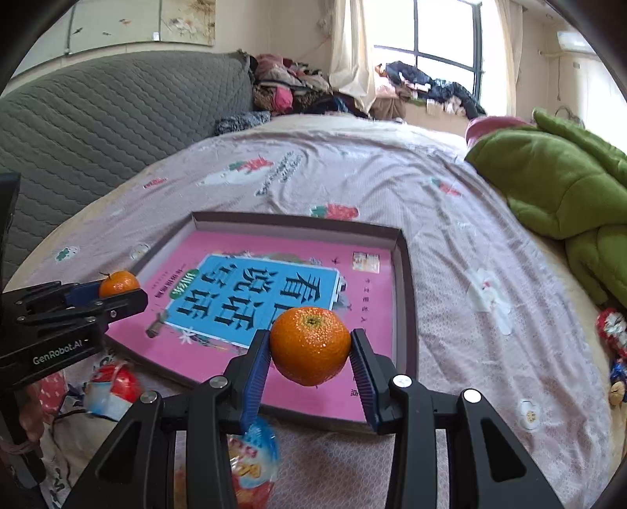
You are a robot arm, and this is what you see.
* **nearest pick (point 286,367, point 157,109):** point 286,367
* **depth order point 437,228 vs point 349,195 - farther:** point 349,195
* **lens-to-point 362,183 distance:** 0.44 m
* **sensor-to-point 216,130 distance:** 1.06 m
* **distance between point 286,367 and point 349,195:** 0.36 m
